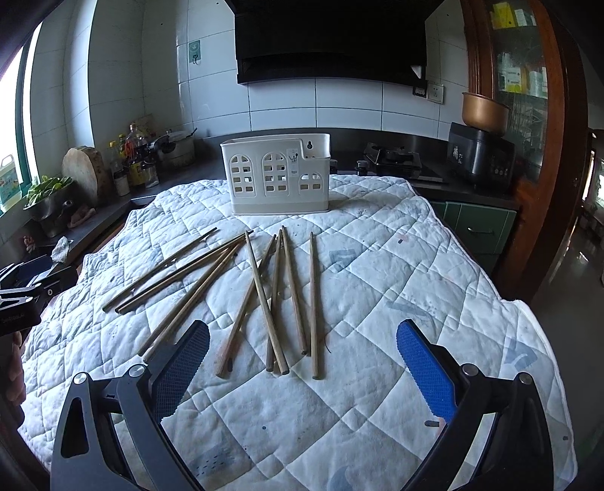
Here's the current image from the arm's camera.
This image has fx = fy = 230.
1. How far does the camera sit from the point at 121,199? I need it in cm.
Somewhere near 72.3 cm.
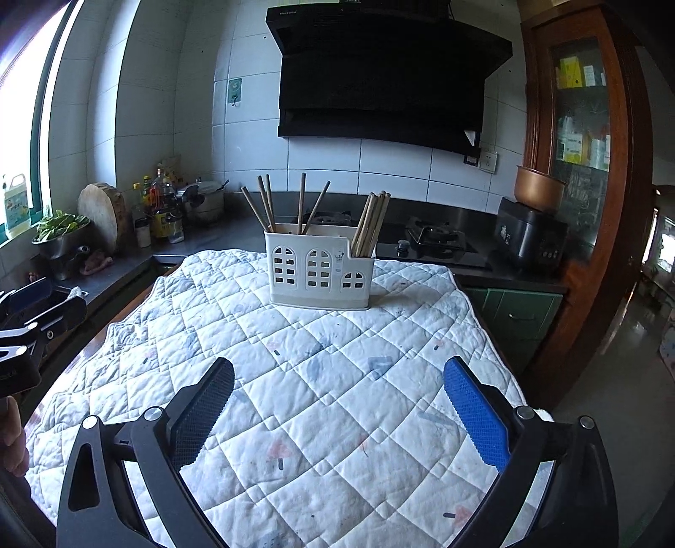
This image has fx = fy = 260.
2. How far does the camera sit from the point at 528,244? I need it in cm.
Somewhere near 73.5 cm.
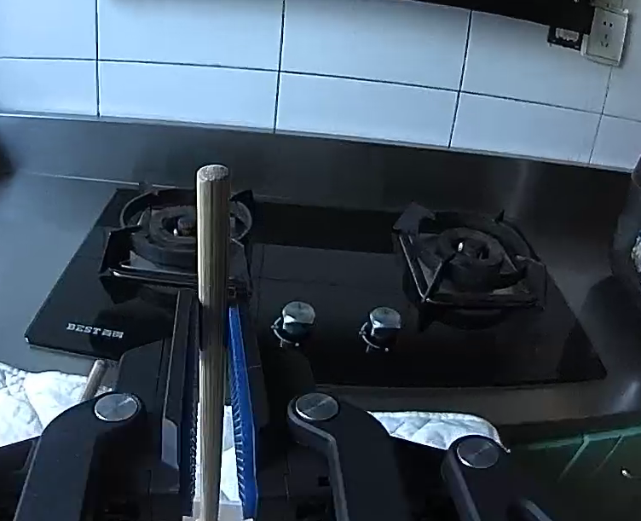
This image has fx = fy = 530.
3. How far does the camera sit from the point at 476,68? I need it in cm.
Somewhere near 87.2 cm.
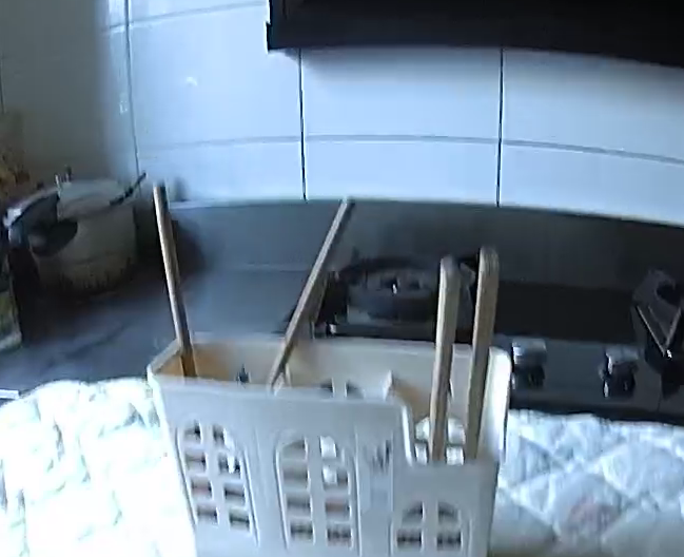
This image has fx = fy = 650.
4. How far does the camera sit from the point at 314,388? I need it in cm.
Somewhere near 38.2 cm.
